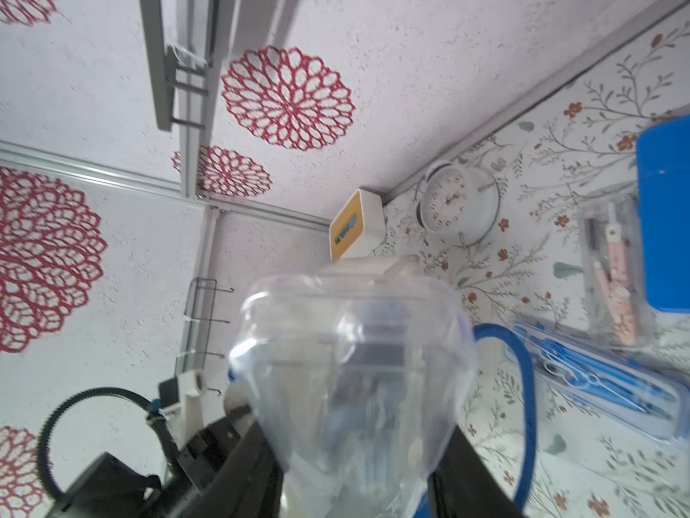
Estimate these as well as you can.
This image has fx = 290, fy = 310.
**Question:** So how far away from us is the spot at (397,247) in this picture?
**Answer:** 63.8 centimeters.

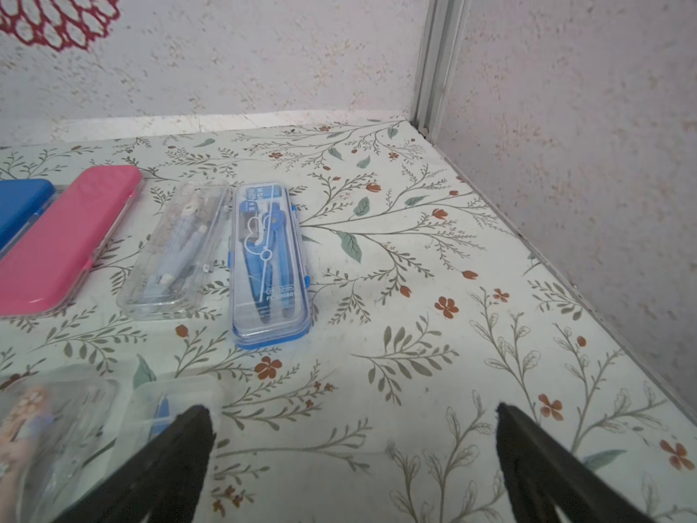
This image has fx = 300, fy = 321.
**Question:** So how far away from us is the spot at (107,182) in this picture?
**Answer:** 28.0 centimeters.

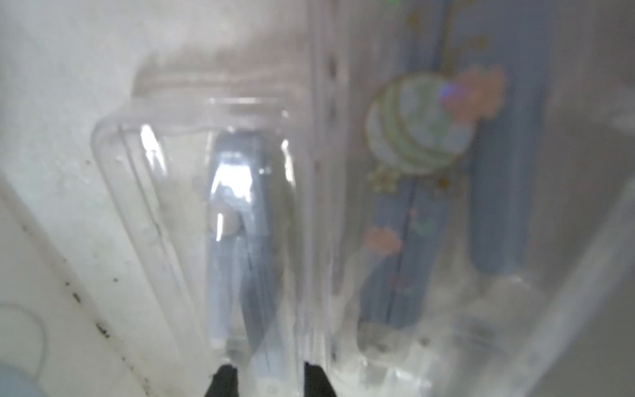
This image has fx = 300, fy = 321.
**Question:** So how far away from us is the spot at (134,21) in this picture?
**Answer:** 5.9 centimeters.

